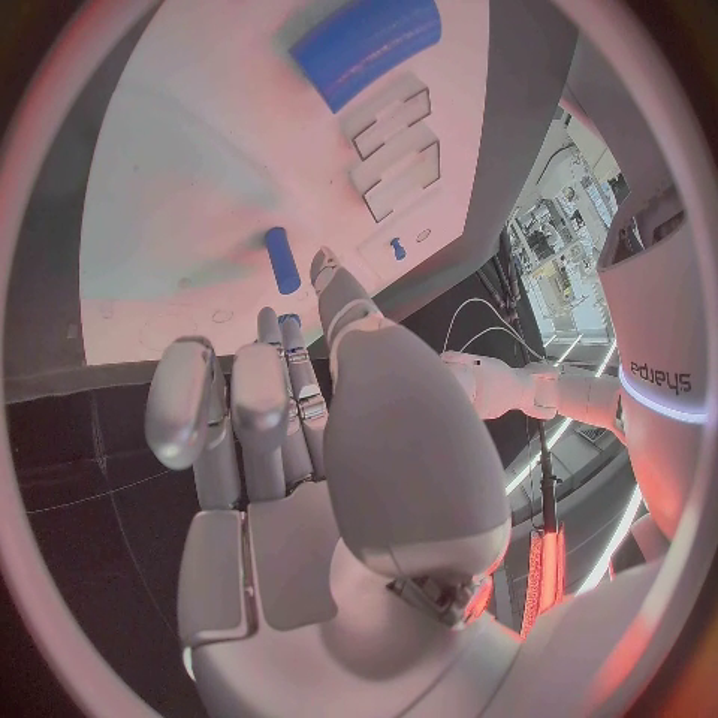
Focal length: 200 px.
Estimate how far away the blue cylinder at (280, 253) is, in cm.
13.7
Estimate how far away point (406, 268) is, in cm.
32.6
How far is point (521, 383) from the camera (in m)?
0.372
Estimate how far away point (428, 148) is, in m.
0.112
